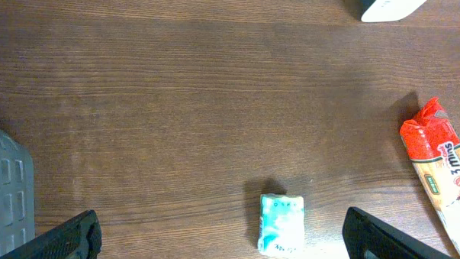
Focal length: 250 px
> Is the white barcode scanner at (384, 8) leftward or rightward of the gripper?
Right
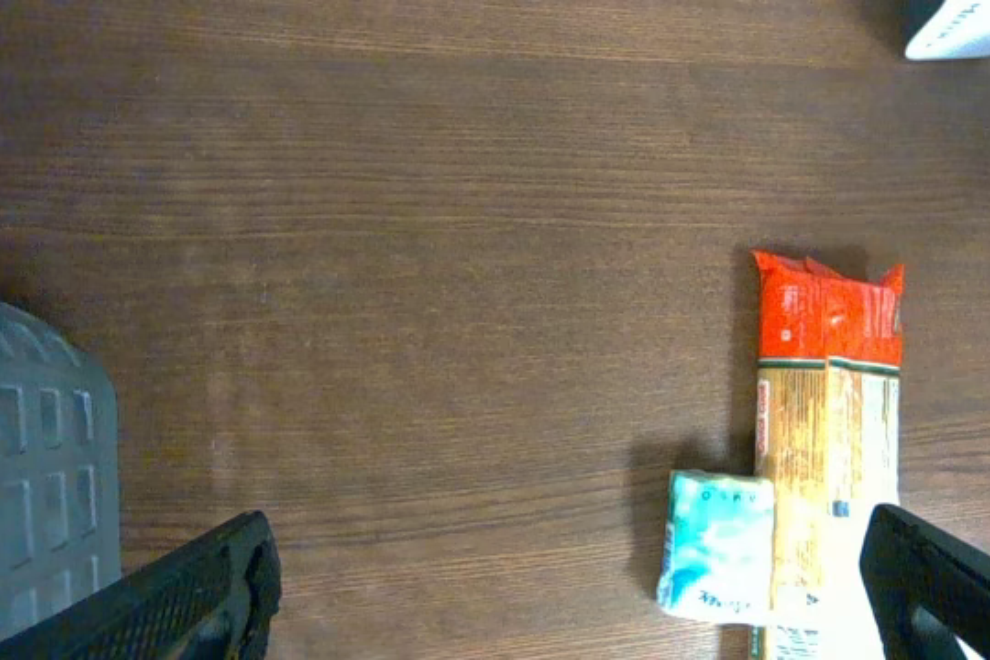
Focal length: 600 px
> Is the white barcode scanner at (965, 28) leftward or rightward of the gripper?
Right
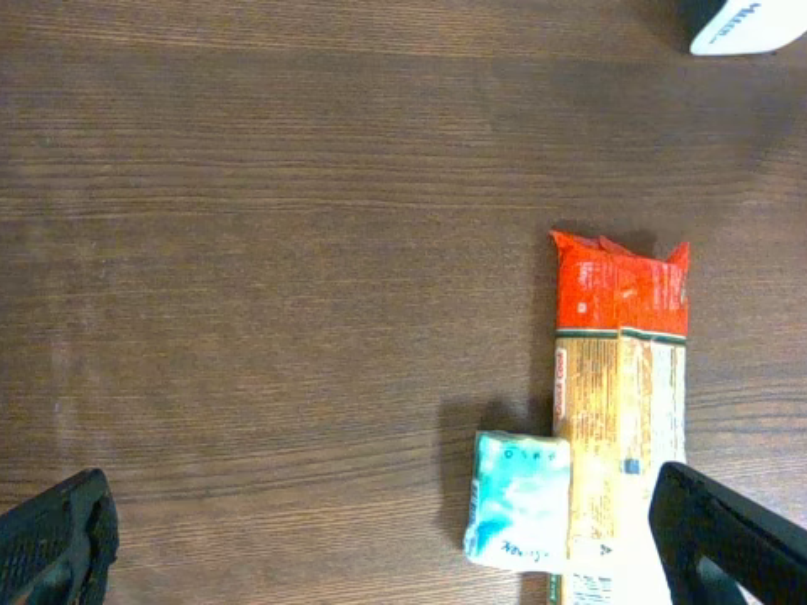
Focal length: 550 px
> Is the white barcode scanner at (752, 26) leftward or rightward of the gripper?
Right
